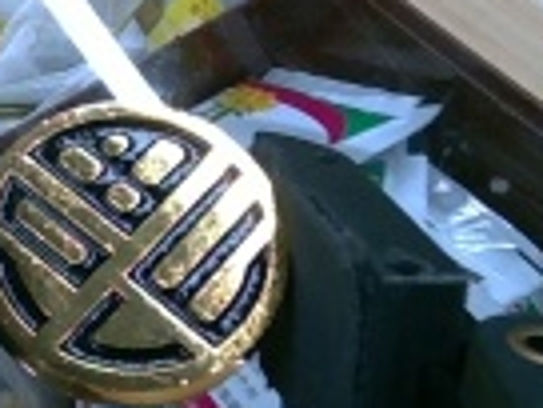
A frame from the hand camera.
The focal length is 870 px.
Looking at this photo, what's the depth of the spot at (249, 26), in inches? Roughly is fine. Number only.
10
What's the depth to the spot at (125, 310), in inches? Roughly is fine. Number only.
3
Range to the spot at (193, 22), in inches? Roughly is fine. Number only.
11
the spot at (389, 18) further than 23 inches from cam
No.
Not the pixel distance, the real one: how far is the spot at (345, 342) from the spot at (389, 18), in inches? Roughly is fine. Number only.
7
Check whether the spot at (345, 342) lies at a greater depth than the spot at (405, 62).
No.
From the camera, how far is the spot at (385, 282), in inches? Roughly is fine. Number only.
3
